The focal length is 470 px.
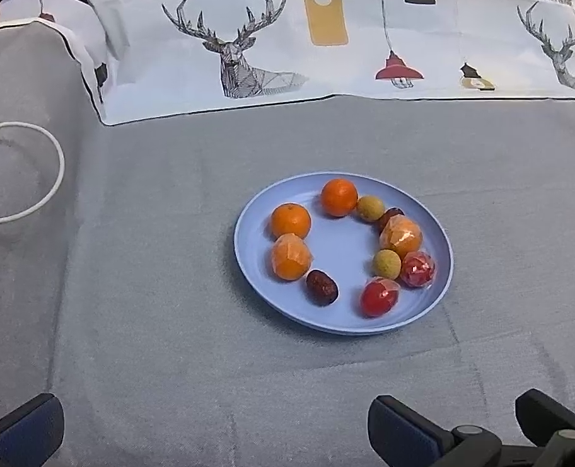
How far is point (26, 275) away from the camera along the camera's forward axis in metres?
0.308

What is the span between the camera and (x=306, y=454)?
0.302m

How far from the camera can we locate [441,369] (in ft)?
1.149

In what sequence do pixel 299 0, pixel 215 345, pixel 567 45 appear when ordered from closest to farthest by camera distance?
pixel 215 345
pixel 299 0
pixel 567 45

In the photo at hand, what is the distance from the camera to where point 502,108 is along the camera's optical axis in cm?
65.6

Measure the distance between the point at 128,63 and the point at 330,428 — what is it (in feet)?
1.866

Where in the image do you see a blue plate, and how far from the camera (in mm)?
(434,295), 386 mm

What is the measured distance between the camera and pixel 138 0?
60.8 cm

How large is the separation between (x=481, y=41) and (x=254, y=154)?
19.30 inches

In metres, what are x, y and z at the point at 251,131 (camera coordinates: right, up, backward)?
(-0.043, 0.129, -0.579)

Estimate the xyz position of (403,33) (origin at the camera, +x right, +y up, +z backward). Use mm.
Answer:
(197, 330, -706)

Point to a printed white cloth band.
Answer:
(358, 29)

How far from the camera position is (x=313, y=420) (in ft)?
1.047

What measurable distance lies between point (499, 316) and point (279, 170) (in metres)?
0.279

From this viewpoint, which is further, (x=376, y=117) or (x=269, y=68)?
(x=269, y=68)

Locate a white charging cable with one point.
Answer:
[62, 166]

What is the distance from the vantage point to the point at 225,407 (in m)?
0.323

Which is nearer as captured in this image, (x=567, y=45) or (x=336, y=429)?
(x=336, y=429)

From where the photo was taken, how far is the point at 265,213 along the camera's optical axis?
1.487ft

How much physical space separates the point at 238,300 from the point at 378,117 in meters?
0.349
